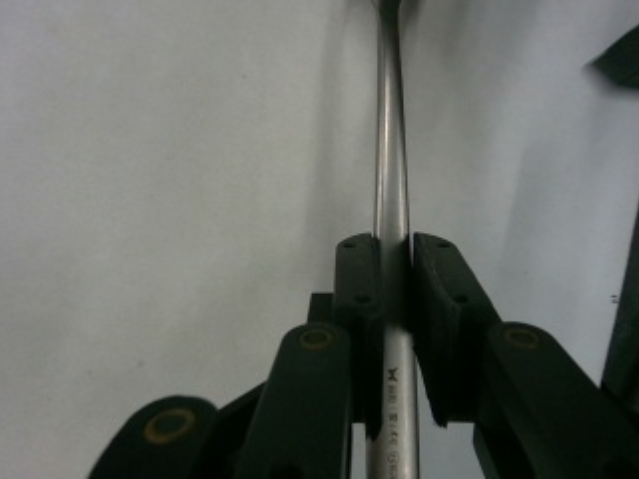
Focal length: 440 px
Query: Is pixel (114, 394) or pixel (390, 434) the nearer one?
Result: pixel (390, 434)
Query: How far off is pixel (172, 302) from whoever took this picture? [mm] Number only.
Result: 124
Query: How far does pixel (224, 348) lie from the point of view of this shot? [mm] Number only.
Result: 125
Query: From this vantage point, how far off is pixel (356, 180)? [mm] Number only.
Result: 130
